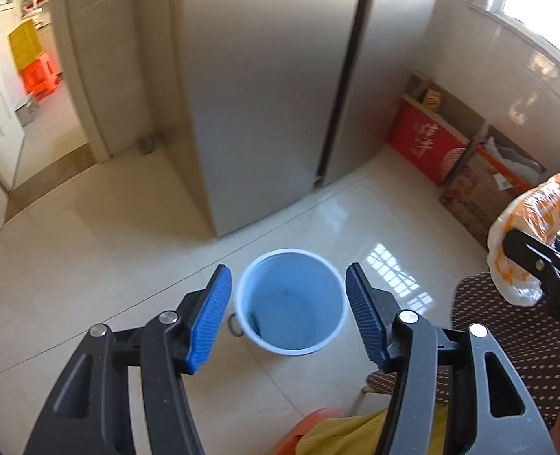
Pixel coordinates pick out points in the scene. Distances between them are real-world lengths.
### What's the straight distance from point (124, 252) over to point (243, 395)? Say it as you would aloud.
six hundred thirty-seven millimetres

### Between point (358, 75) and point (166, 147), what's closest to the camera?
point (358, 75)

### Estimate depth: point (243, 395). Say it as you would aloud.
five hundred ninety-nine millimetres

### Is point (475, 197) farther from the camera than point (339, 376), or is it the other way around?
point (475, 197)

### How far would I have to move to get from point (475, 197) to point (165, 307) in a straight line? Say it as you would aloud.
one thousand three hundred seven millimetres

### Distance of point (124, 252) from the lens? Say it as you would aloud.
eight hundred three millimetres

